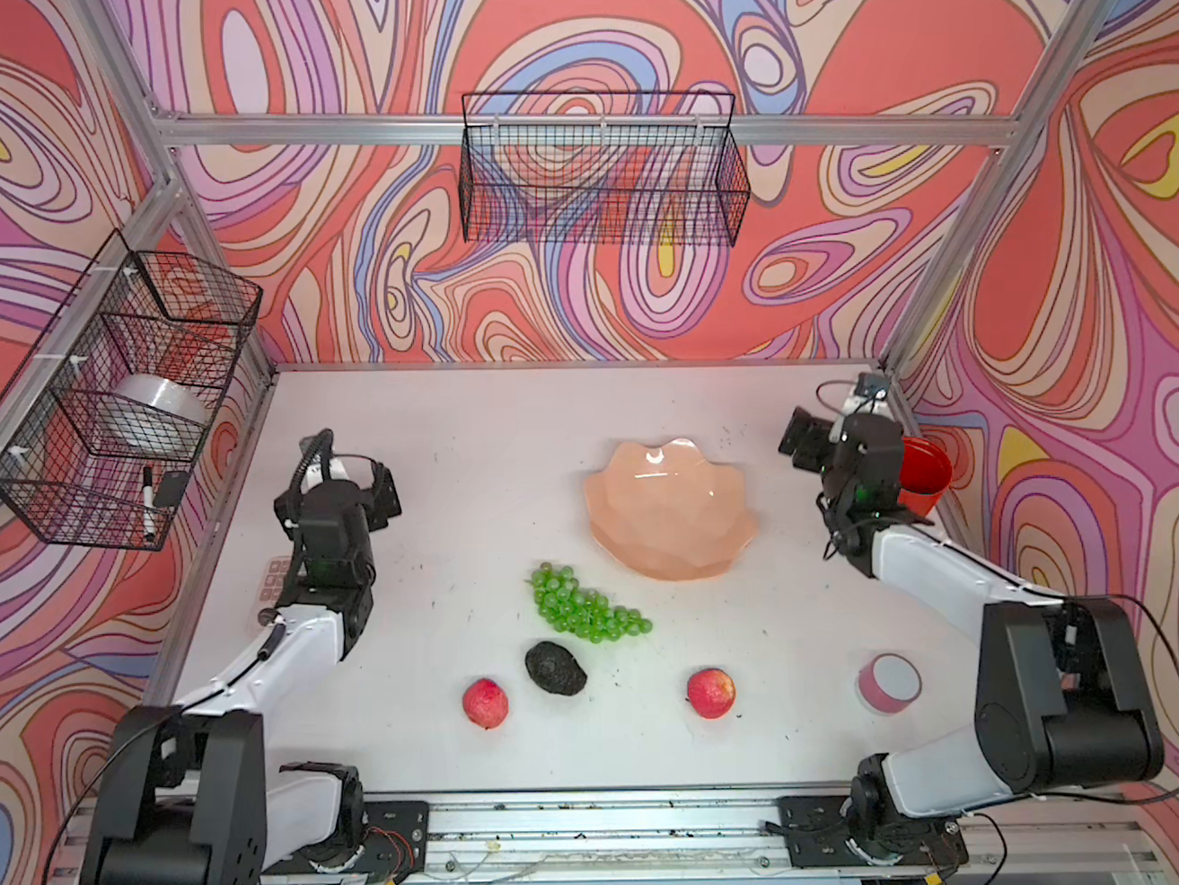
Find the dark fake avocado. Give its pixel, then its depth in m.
(549, 662), 0.828 m
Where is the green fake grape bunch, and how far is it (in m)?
(560, 599), 0.878 m
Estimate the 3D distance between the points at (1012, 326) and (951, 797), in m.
0.647
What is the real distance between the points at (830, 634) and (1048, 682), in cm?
48.9
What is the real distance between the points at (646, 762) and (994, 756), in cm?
43.4
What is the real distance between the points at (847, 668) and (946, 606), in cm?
36.6
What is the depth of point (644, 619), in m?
0.914
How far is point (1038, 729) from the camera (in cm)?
44.5
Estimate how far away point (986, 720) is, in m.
0.487
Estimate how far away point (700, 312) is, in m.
1.204
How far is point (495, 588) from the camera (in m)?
0.952
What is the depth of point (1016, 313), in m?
0.911
